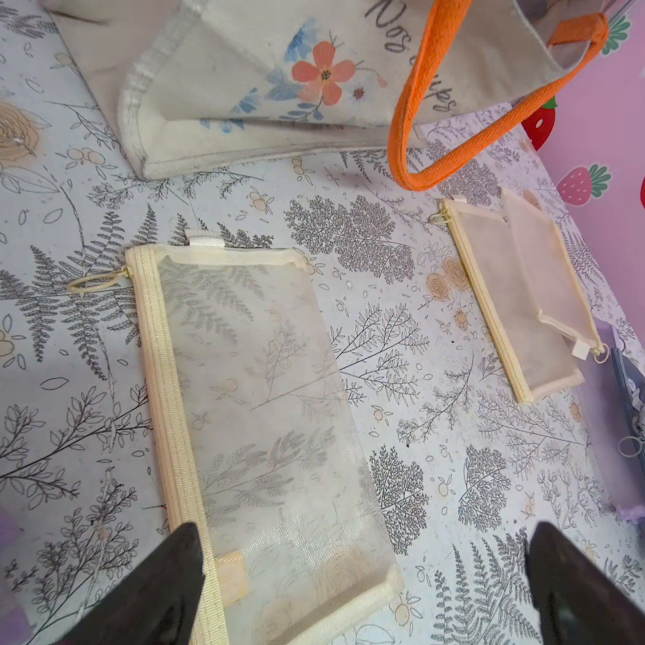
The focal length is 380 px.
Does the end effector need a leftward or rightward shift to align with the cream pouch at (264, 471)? left
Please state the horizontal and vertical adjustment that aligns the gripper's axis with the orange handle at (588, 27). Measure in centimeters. right 14.8; up 13.6
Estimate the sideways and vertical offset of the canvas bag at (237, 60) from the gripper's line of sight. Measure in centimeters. left 7.8; up 11.3
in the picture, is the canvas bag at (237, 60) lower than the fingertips no
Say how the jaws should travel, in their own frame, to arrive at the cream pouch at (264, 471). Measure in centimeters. left 6.2; down 8.7; forward 10.0
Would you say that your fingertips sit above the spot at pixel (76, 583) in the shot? yes
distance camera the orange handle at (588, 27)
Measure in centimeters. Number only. 26.2
